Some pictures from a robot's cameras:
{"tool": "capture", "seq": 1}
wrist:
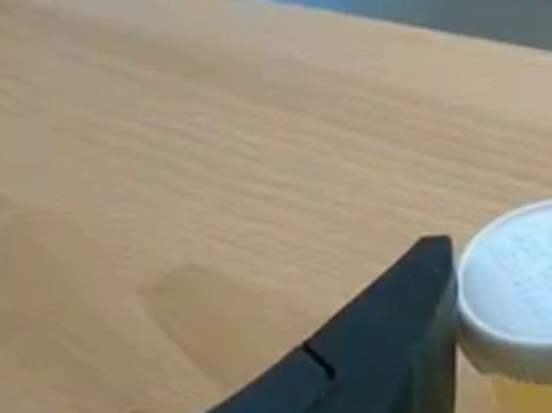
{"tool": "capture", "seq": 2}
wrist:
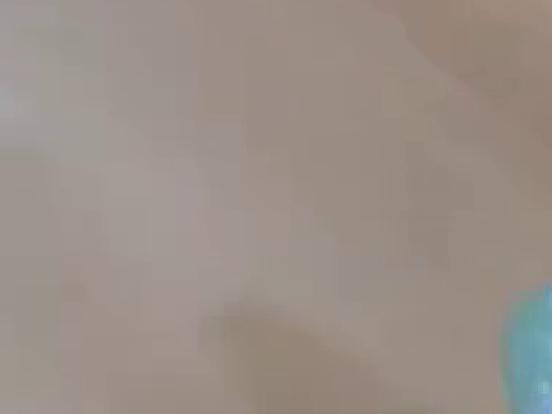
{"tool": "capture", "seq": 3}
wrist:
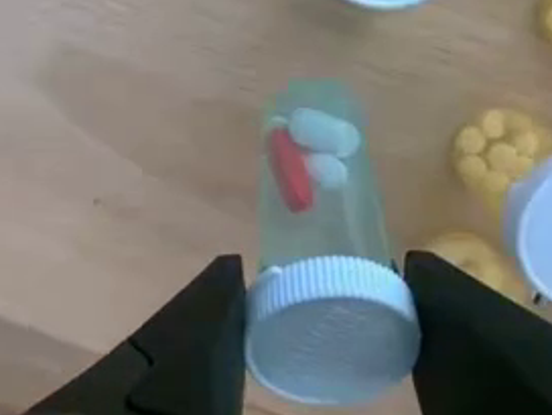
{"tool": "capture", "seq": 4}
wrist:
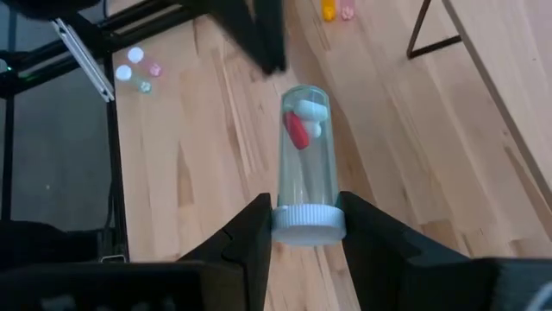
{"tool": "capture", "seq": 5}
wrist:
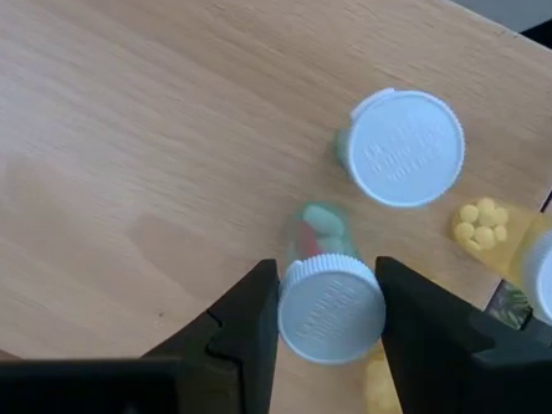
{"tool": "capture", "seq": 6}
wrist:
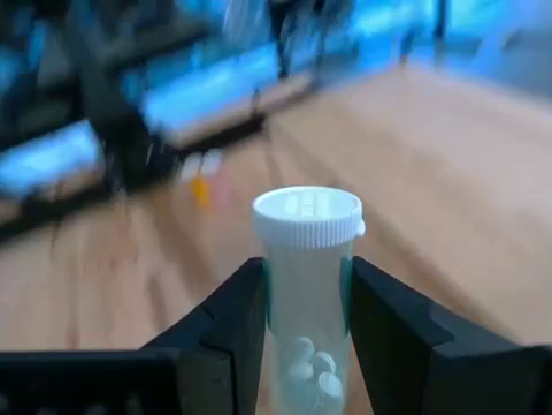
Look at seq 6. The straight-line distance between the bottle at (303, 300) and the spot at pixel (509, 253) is 7.0 inches.
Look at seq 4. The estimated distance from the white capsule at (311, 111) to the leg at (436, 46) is 15.9 inches.
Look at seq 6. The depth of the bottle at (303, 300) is 3.8 inches.
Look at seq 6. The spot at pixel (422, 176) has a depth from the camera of 11.2 inches.
